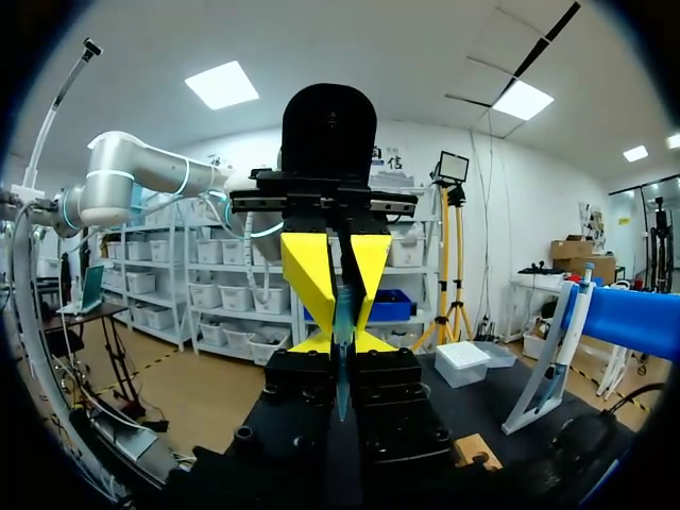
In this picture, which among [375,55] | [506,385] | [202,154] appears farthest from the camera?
[202,154]

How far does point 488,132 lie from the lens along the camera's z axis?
2.232 meters

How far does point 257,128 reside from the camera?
239.6 cm

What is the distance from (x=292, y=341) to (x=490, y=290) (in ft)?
7.433

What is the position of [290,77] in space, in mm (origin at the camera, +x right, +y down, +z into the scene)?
(-492, -1555, 1562)

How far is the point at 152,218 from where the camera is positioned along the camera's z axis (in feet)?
6.512

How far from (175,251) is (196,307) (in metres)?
0.697

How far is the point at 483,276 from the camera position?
2.229 metres

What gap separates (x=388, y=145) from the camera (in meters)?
2.321

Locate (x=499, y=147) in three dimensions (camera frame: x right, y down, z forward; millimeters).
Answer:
(2121, -1377, 2293)

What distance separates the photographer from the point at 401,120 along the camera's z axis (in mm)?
2321

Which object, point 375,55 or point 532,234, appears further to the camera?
point 532,234

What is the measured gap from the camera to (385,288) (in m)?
2.275

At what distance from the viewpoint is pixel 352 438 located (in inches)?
11.23

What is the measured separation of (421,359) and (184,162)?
33.48 inches

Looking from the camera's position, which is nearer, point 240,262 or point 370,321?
point 370,321

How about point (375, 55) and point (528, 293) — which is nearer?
point (375, 55)

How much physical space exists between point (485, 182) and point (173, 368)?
3.917 m

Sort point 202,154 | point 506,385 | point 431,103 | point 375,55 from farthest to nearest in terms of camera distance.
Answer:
point 202,154 > point 431,103 > point 375,55 > point 506,385

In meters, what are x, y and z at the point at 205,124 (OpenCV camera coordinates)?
(-1.735, -1.536, 2.090)

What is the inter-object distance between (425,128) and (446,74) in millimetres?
918

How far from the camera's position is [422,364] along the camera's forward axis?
55.0 centimetres

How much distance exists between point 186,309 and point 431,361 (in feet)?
8.324
